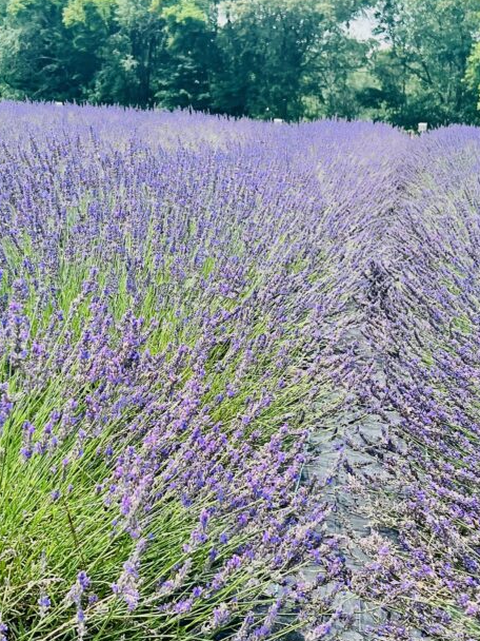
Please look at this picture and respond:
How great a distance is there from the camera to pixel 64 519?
1465mm

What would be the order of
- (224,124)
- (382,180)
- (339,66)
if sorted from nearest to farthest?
(382,180)
(224,124)
(339,66)

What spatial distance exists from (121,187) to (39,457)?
2020 millimetres

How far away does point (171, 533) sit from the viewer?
5.01 ft

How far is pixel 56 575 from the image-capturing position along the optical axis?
140cm

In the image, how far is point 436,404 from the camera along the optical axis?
2279 mm

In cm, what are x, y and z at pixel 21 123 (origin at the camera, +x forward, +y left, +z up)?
(755, 223, 200)

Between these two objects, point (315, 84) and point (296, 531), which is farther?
point (315, 84)

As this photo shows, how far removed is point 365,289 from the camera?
438 centimetres

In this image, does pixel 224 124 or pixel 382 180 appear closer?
pixel 382 180

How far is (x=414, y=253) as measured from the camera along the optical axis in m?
4.14

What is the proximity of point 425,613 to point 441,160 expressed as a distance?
777 cm

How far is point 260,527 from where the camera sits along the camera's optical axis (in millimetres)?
1581

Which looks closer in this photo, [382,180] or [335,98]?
[382,180]

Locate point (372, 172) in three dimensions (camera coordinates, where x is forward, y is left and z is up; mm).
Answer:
(7166, -1233, 1383)

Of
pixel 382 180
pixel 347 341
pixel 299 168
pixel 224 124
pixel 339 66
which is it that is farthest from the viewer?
pixel 339 66

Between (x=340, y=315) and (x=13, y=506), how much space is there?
2.11m

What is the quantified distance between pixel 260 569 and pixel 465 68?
111 ft

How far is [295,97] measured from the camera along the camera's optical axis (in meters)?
25.3

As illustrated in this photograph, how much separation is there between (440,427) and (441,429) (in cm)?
8

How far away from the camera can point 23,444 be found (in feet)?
4.73

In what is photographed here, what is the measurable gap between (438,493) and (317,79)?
85.4ft

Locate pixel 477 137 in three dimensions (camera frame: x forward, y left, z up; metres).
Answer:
(11.56, -3.54, 2.72)
